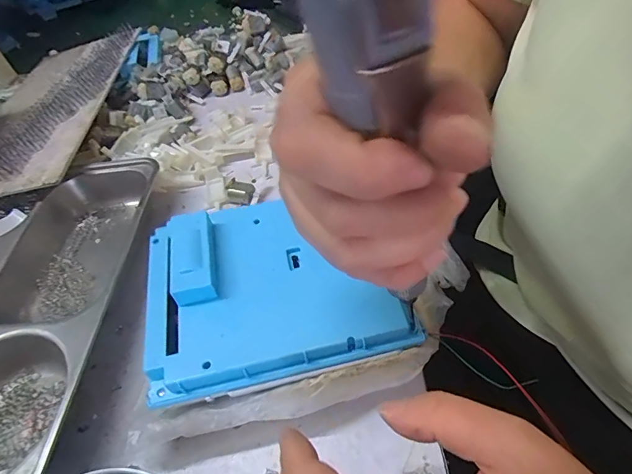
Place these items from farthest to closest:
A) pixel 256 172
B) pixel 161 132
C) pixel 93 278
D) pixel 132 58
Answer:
1. pixel 132 58
2. pixel 161 132
3. pixel 256 172
4. pixel 93 278

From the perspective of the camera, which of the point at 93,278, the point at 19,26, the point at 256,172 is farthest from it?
the point at 19,26

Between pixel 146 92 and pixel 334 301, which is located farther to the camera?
pixel 146 92

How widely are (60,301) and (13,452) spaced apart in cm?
11.3

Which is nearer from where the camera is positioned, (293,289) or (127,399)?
(293,289)

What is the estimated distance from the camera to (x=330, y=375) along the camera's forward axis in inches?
9.46

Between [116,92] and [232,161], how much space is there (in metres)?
0.183

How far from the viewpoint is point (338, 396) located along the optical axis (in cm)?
24.7

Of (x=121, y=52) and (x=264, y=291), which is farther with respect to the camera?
(x=121, y=52)

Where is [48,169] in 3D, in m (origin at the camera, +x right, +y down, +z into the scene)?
(-0.241, -0.061, 0.390)

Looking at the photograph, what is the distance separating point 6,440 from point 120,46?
1.487ft

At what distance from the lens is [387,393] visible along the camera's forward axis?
0.263 metres

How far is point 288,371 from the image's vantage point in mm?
240

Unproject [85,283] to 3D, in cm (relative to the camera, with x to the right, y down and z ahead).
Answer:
(-19.4, 3.9, 36.2)

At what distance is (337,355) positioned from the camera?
0.241 m

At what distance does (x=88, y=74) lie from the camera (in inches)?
19.51

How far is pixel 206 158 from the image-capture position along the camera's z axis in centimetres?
43.3

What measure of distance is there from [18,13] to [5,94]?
193 millimetres

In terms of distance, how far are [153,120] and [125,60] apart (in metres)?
0.095

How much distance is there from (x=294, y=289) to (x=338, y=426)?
0.091 m

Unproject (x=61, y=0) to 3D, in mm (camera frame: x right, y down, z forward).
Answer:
(-433, -403, 735)

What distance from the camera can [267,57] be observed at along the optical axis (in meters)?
0.533

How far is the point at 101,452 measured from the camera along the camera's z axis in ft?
0.905
